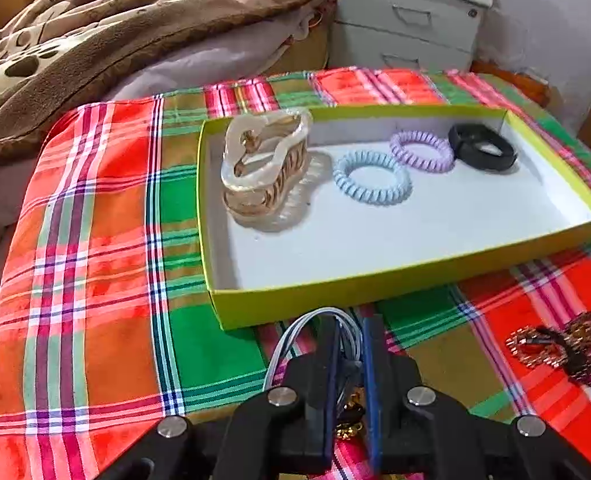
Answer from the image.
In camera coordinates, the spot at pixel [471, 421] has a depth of 6.3 centimetres.
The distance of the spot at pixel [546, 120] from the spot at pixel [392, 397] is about 43.3 centimetres.
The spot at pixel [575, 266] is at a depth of 20.0 centimetres.
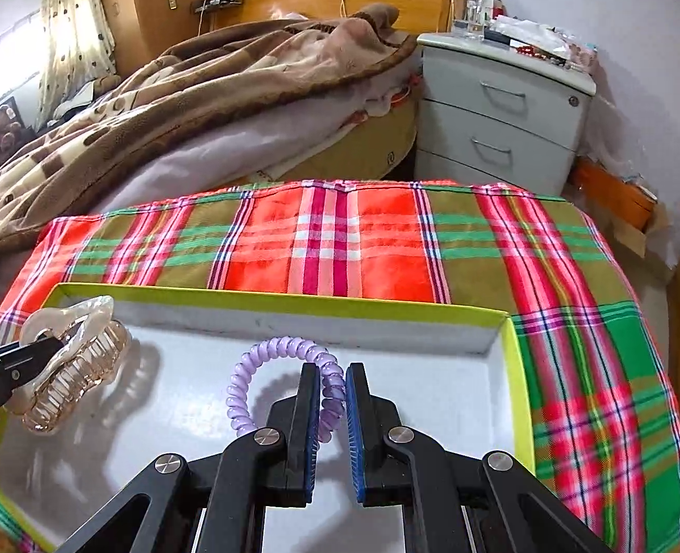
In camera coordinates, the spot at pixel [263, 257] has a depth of 19.7 centimetres.
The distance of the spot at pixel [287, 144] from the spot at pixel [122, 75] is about 214.3 centimetres.
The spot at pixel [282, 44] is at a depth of 75.3 centimetres.
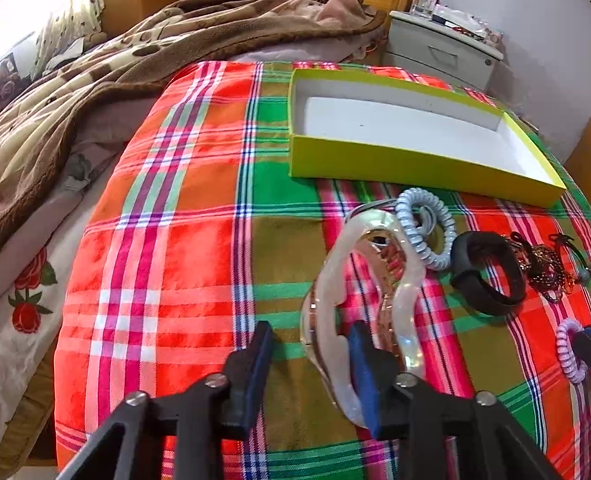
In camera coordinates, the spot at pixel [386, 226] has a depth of 12.0 centimetres.
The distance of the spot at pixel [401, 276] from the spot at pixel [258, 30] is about 62.6 centimetres.
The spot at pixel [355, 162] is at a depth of 17.4 centimetres.
